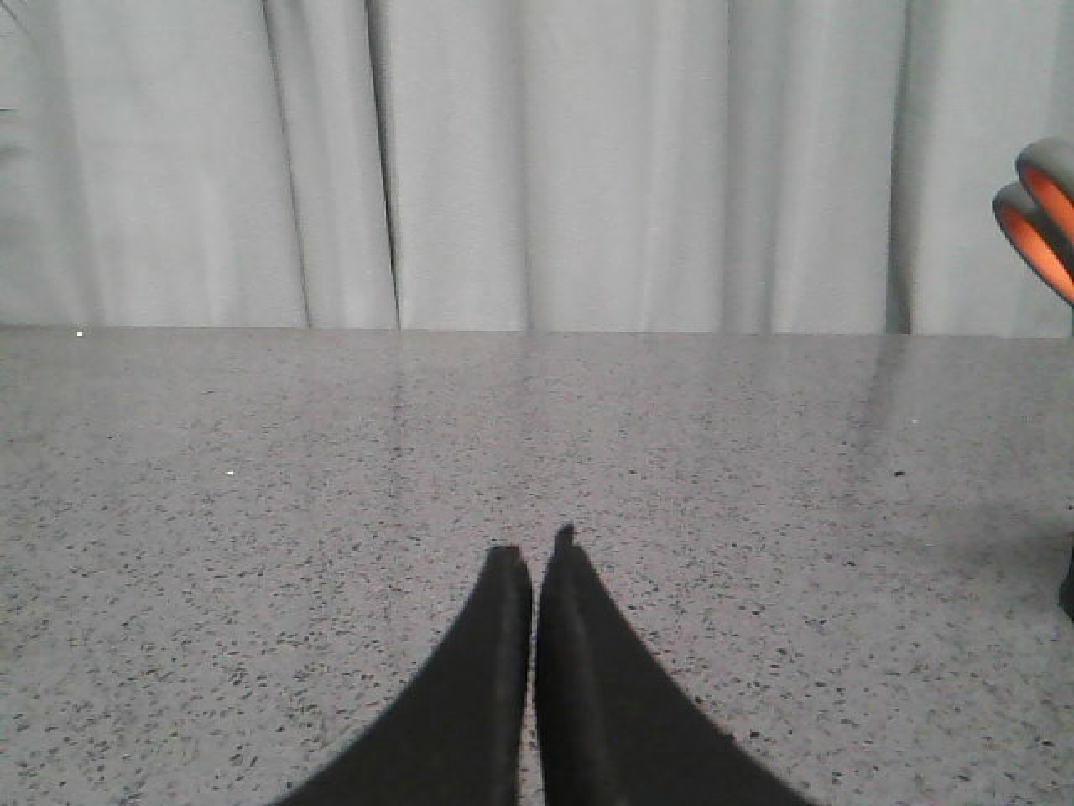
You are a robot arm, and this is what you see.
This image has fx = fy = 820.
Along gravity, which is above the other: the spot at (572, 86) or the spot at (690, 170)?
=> The spot at (572, 86).
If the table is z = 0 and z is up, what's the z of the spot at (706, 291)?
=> 0.032 meters.
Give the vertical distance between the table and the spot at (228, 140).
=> 0.143 meters.
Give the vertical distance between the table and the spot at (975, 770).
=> 0.000 meters.
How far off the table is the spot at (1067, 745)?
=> 0.000 meters.
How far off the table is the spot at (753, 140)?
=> 0.146 meters.
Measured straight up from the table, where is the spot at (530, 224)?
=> 0.080 meters.
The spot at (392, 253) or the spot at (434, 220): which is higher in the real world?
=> The spot at (434, 220).
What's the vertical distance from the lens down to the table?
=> 0.177 meters.
